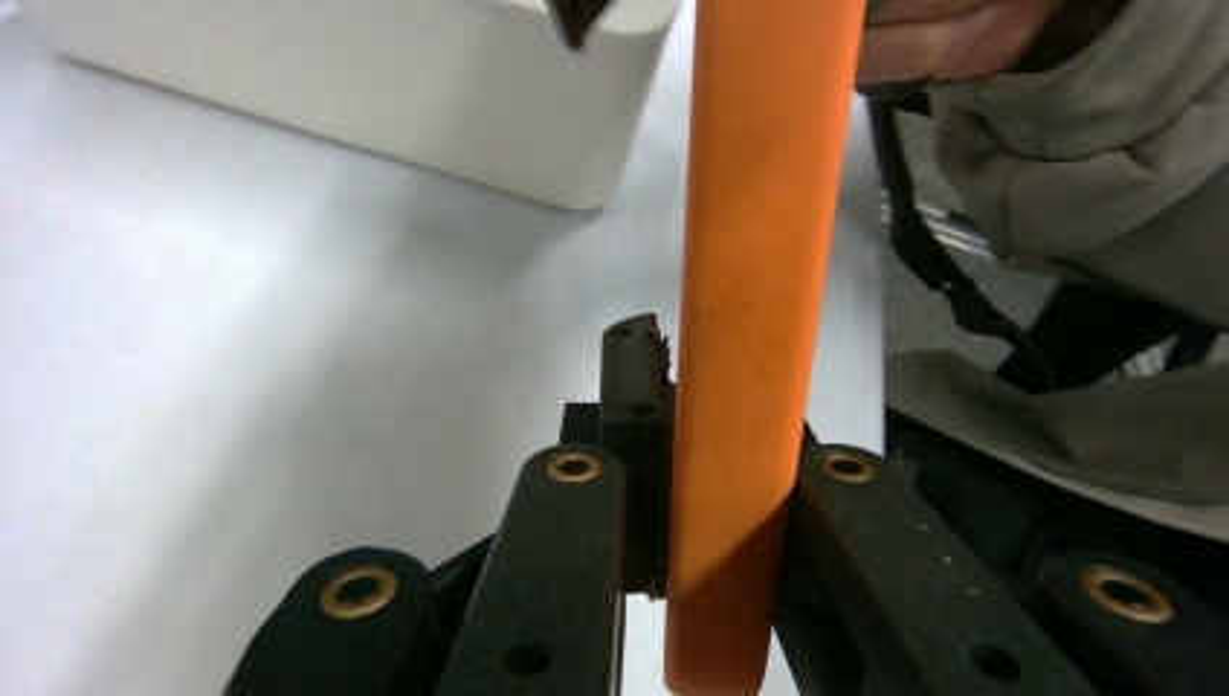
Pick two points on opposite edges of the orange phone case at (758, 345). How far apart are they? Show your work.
True size ≈ 1.4 cm
Opposite edges: (682, 341), (812, 348)
Size in the image = √((812 − 682)² + (348 − 341)²) = 130 px
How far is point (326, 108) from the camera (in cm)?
26.4
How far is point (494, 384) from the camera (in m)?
0.237
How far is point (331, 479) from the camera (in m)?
0.207
